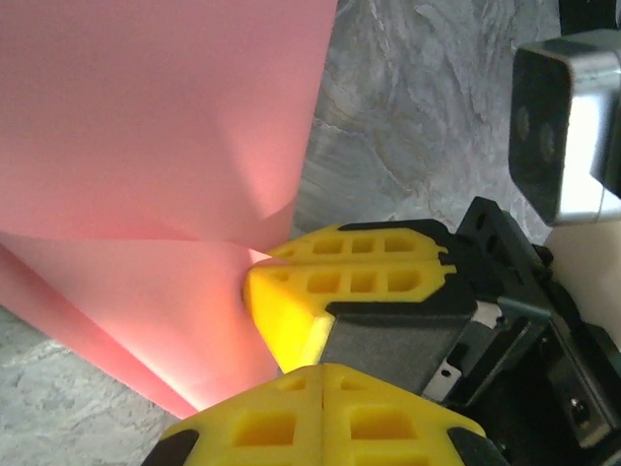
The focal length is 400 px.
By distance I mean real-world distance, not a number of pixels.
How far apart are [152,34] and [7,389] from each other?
0.092 metres

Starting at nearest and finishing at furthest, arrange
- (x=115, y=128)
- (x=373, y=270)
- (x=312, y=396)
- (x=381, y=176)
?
(x=312, y=396), (x=115, y=128), (x=373, y=270), (x=381, y=176)

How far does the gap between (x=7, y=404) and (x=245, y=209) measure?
8.0 cm

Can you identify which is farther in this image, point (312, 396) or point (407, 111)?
point (407, 111)

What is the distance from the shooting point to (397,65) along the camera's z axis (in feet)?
0.594

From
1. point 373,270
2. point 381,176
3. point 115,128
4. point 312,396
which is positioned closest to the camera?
point 312,396

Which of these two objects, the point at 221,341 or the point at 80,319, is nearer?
the point at 80,319

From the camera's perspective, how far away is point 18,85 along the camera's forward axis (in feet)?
0.268

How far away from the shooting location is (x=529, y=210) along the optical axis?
421 millimetres

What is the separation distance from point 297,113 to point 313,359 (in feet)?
0.275

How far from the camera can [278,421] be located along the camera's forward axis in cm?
7.1

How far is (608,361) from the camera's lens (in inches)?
3.80

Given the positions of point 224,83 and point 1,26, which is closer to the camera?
point 1,26

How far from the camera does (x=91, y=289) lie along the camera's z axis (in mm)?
102

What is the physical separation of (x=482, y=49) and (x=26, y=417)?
281 mm

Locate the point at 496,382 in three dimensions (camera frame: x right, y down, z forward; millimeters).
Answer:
(56, 45, 118)

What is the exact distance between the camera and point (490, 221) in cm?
14.4

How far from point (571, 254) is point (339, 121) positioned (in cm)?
9.4

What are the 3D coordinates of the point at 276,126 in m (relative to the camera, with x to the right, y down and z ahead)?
(-0.012, -0.036, 0.136)

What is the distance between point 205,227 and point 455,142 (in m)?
0.181

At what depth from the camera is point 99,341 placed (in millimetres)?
106

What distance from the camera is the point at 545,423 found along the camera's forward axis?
10.3cm

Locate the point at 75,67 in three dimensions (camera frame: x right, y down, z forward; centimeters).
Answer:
(-5.2, -3.7, 8.8)
